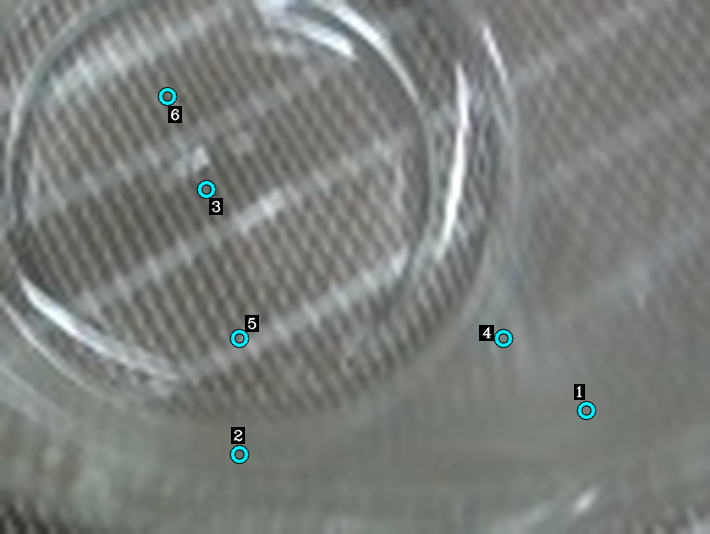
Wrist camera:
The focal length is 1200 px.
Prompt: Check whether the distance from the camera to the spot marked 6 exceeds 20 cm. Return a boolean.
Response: false

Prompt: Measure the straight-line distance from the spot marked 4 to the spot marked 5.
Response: Somewhere around 2.9 cm.

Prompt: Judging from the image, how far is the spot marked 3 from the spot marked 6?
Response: Roughly 1.2 cm in a straight line.

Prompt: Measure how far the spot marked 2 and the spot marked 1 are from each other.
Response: approx 3.6 cm

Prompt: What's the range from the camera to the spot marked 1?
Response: Depth: 12.9 cm.

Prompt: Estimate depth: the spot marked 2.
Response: That's 13.2 cm.

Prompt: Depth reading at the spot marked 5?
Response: It's 13.4 cm away.

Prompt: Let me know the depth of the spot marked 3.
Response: Somewhere near 13.6 cm.

